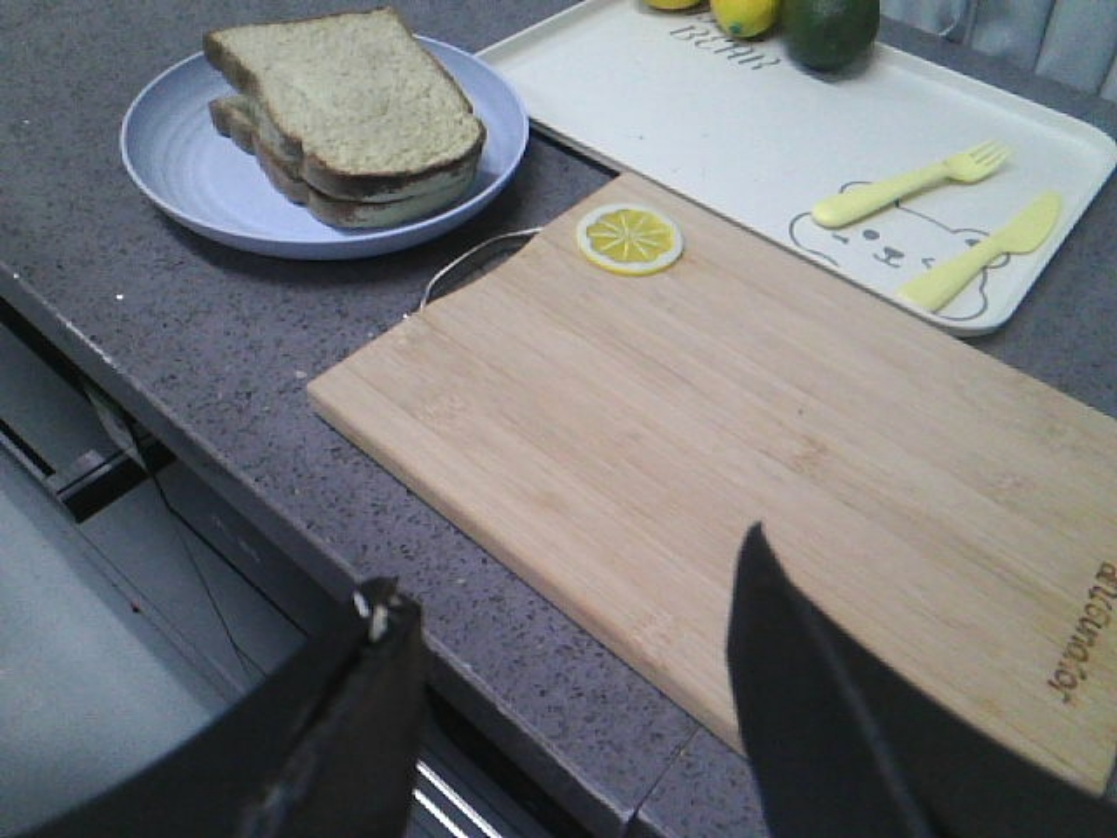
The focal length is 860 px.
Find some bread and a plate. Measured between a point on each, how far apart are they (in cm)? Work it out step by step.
Bread: pixel (351, 114), depth ≈ 45.5 cm
Plate: pixel (196, 175), depth ≈ 49.4 cm
Offset across the image ≈ 10.0 cm
Depth offset = 49.4 - 45.5 = 3.9 cm
Total distance = √(offset across the image² + depth offset²) = √(10.0² + 3.9²) = 10.7 cm
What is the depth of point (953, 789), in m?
0.065
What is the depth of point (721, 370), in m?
0.401
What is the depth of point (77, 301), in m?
0.427
